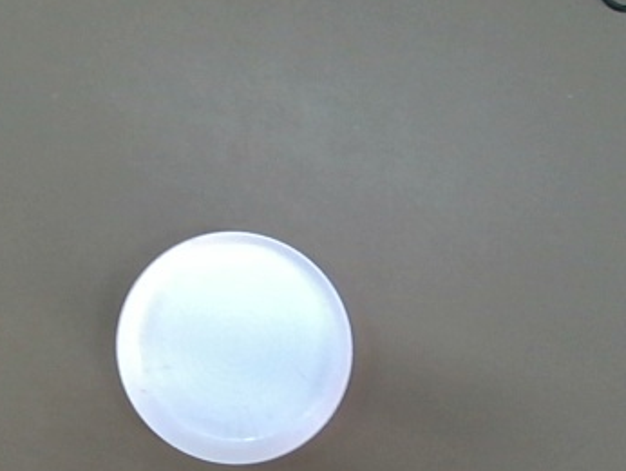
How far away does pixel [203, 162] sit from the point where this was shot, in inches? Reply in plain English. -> From the lens, pixel [203, 162] is about 21.9 in away.
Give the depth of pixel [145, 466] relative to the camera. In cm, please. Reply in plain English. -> The range from the camera to pixel [145, 466] is 55.8 cm.
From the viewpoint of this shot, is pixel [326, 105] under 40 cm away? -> No
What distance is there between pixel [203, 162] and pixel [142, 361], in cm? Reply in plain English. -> The vector from pixel [203, 162] to pixel [142, 361] has a length of 16.7 cm.
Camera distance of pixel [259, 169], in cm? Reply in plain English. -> Seen from the camera, pixel [259, 169] lies at a depth of 55.6 cm.
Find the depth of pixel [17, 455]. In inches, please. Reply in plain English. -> Looking through the camera, pixel [17, 455] is about 22.0 in away.
